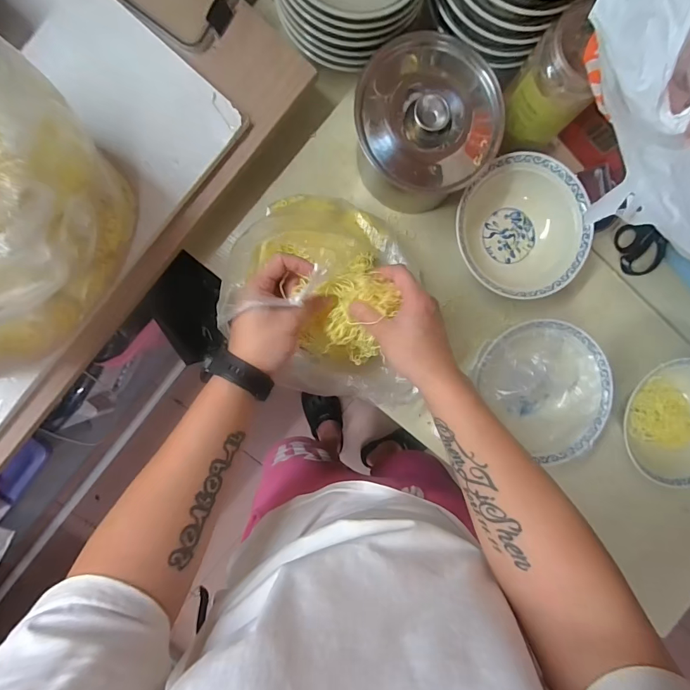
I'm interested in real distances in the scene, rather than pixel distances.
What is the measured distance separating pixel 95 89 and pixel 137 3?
0.111m

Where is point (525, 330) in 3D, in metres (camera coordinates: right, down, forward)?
(0.227, -0.016, 0.474)

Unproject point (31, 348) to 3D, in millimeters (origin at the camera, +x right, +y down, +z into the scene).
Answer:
(-337, 7, 447)

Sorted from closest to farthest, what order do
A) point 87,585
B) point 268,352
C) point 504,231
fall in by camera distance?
point 87,585, point 268,352, point 504,231

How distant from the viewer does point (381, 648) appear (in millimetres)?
249

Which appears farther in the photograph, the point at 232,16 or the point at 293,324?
the point at 232,16

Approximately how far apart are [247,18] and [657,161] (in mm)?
483

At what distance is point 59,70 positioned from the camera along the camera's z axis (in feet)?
1.568

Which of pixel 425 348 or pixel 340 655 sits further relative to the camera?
pixel 425 348

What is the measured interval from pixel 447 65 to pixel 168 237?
428 millimetres

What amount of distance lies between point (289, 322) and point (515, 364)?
27.3 cm

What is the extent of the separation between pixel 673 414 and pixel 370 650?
573 mm

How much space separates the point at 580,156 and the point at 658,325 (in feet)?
0.961

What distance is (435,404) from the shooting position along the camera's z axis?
0.374 meters

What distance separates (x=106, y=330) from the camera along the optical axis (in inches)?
20.47

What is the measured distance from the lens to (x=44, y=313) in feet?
1.339

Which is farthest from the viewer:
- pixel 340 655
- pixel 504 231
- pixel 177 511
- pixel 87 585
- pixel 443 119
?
pixel 504 231

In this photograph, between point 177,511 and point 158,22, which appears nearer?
point 177,511

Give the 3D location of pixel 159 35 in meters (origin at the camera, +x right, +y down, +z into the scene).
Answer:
(-0.210, -0.352, 0.491)

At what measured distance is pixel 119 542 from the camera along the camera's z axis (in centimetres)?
30.4

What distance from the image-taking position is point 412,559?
330 mm

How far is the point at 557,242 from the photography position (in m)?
0.546

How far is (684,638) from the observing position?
53.37 inches
